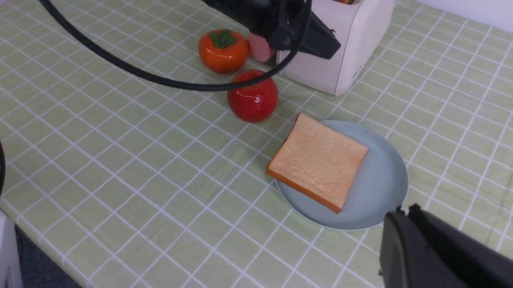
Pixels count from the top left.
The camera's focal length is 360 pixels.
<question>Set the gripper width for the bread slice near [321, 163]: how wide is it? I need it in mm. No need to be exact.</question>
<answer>107</answer>
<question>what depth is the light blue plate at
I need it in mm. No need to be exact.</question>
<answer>522</answer>
